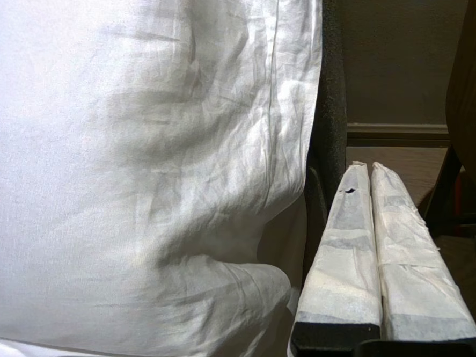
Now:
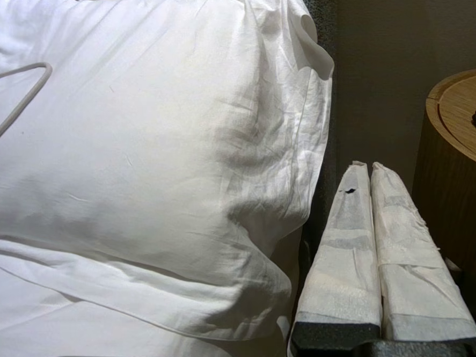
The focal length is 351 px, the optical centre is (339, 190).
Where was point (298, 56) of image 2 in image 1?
out of view
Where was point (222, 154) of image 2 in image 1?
[130, 148]
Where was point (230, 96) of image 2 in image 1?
[130, 20]
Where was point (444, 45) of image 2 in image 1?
out of view
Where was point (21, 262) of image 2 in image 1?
out of view
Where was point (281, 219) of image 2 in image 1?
[261, 211]
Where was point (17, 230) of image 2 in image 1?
out of view
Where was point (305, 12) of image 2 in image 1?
out of view
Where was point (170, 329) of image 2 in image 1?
out of view
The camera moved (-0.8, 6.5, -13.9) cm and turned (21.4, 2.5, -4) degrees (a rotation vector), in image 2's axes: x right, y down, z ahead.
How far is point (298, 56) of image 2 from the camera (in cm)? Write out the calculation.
In image 1: out of view, so can't triangulate
Depth by eye ≈ 42.6 cm
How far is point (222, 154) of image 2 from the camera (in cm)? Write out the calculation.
In image 1: (130, 148)
Lens distortion: small
Corrected for the turn = (130, 148) rotated by (-21.4, -2.5, 4) degrees = (103, 266)
Disparity in x = 103 − 222 = -119 px
Pixels from centre = 103 − 339 = -236 px
Depth = (focal length × move right − pixels from centre × move ahead) ÷ disparity = (351 × (-0.8) − (-236) × (-13.9)) ÷ (-119) = (-280.8 − 3280.4) ÷ (-119) = -3561.2 ÷ (-119) = 29.9 cm
